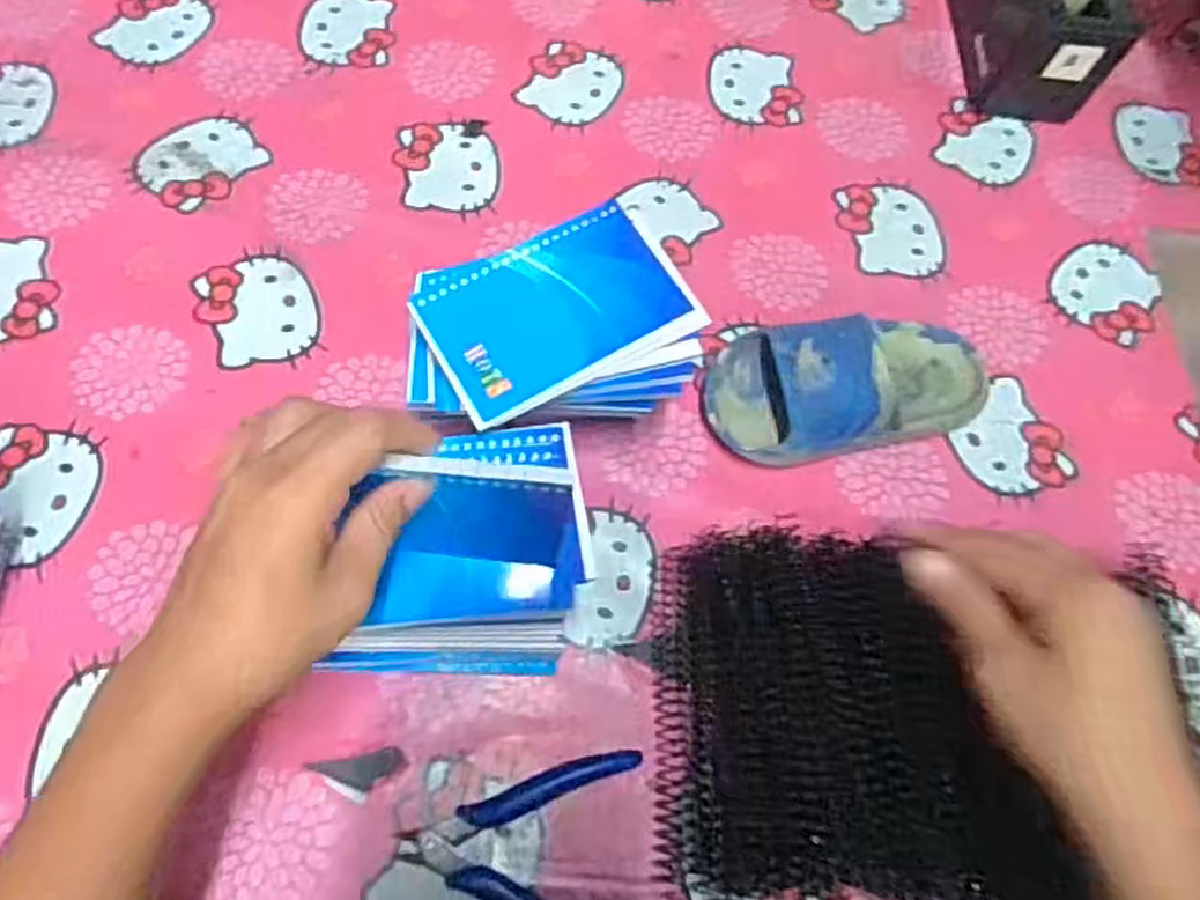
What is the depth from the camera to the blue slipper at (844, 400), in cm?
52.9
